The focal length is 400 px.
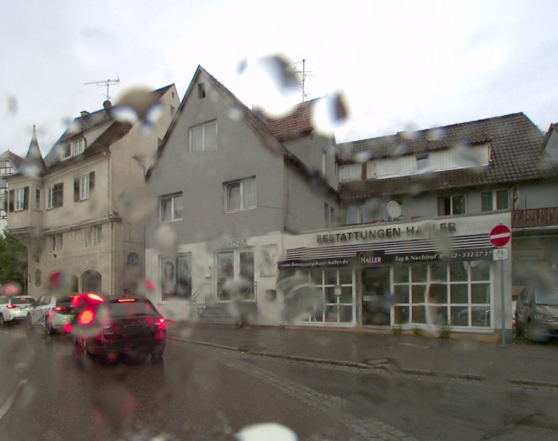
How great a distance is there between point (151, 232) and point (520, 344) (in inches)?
598

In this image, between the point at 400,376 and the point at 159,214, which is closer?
the point at 400,376

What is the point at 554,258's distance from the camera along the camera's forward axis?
74.1 feet

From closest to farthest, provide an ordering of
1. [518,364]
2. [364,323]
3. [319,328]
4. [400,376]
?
1. [400,376]
2. [518,364]
3. [319,328]
4. [364,323]

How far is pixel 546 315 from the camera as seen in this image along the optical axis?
13.0 metres

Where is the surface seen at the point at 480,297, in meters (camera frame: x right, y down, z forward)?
(6.01, 2.44, 13.55)

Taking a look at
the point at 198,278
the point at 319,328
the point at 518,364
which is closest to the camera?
the point at 518,364

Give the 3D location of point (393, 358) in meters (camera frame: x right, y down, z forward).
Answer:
(2.38, 2.94, 8.83)

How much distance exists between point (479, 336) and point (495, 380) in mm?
5552

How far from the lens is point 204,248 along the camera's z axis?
58.6ft

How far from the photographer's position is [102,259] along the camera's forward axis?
21.1 m

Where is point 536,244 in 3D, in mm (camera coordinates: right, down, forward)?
(12363, 1408, 22870)

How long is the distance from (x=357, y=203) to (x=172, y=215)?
37.9 ft

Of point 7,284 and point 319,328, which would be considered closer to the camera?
point 319,328

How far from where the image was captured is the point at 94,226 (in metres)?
21.9

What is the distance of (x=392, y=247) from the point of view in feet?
48.2

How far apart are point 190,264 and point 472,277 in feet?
36.4

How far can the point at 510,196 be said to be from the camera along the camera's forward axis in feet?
77.6

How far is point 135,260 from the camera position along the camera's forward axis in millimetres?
21264

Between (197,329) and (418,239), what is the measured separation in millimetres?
8118

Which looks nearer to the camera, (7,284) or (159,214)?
(159,214)

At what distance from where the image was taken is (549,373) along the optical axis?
8065mm

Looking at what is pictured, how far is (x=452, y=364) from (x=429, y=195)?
1710cm
